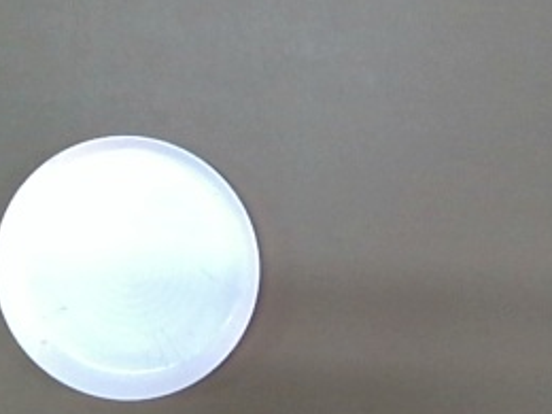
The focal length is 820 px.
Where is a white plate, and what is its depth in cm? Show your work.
Location: (124, 247)
Edge pixels: (126, 136), (126, 400)
Size in the image = 400 - 136 = 264 px
Real size ≈ 18.5 cm
Distance = focal length * real size / size in the image = 820 * 18.5 / 264 = 57.5 cm
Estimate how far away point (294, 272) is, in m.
0.581
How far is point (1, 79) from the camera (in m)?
0.581
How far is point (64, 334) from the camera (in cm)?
58.2
